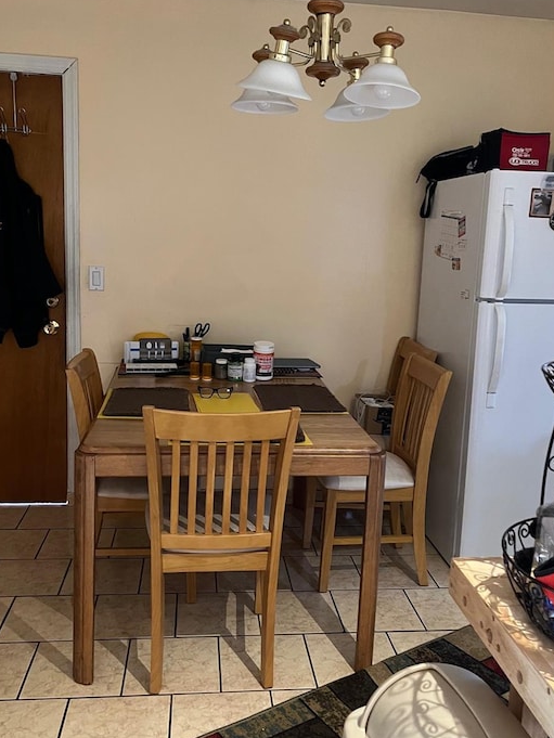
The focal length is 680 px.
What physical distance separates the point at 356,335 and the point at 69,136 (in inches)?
66.1

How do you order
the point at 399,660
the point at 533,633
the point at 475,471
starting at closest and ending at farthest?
the point at 533,633 → the point at 399,660 → the point at 475,471

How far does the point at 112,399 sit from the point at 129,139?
1.34 metres

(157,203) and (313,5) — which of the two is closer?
(313,5)

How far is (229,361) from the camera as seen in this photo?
3.05 meters

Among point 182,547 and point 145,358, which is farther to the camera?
point 145,358

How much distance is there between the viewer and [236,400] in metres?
2.68

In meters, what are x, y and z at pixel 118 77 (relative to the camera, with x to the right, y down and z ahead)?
(-0.73, -1.35, 3.13)

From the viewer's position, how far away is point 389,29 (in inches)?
74.8

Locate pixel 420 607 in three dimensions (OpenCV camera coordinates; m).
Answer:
(0.56, 0.93, 2.69)

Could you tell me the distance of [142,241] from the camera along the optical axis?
3278mm

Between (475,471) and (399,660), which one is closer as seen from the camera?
(399,660)

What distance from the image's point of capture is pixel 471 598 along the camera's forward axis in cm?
116

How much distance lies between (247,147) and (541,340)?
1.61m

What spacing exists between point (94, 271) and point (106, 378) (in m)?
0.53

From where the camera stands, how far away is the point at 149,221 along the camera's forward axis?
10.7 feet

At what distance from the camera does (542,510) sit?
110cm

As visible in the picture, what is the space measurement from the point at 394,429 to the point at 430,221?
1033mm

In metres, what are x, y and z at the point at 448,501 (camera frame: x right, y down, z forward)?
(0.76, 0.58, 3.03)

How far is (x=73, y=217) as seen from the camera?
10.6 feet

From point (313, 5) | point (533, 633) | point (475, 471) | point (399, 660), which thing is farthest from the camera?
point (475, 471)

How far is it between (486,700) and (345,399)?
8.21 ft

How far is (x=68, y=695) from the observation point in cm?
212
